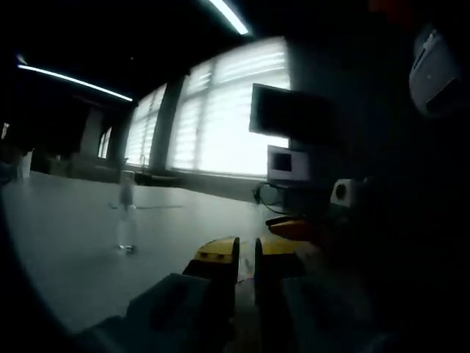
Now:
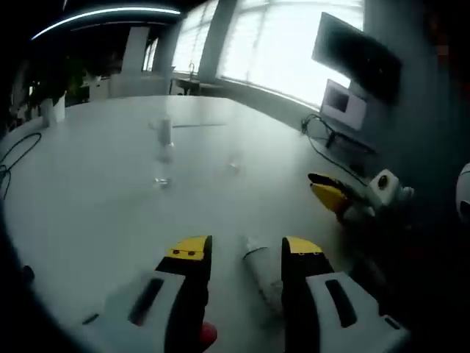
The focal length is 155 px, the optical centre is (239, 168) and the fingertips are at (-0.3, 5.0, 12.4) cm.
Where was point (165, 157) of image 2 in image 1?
[128, 218]
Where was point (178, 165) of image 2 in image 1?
[140, 237]
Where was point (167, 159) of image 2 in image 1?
[130, 223]
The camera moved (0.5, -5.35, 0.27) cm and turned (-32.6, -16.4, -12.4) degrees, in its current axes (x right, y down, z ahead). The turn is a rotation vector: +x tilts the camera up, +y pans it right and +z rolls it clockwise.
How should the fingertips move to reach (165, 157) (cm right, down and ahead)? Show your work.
Match in image 1: (128, 218)
Lens distortion: too large to triangulate
Depth ~ 21.3 cm
Right of the camera ~ -11.0 cm
Down from the camera ~ -1.7 cm
From the fingertips = (right, down, depth) - fingertips = (-11.0, -1.7, 21.3) - (-0.3, 5.0, 12.4) = (-10.7, -6.7, 8.9) cm
Between the fingers? no
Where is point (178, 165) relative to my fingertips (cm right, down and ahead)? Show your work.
Match in image 1: (140, 237)
Lens distortion: too large to triangulate
Depth ~ 29.1 cm
Right of the camera ~ -12.2 cm
Down from the camera ~ -0.6 cm
From the fingertips = (right, down, depth) - fingertips = (-12.2, -0.6, 29.1) - (-0.3, 5.0, 12.4) = (-11.9, -5.6, 16.7) cm
Between the fingers? no
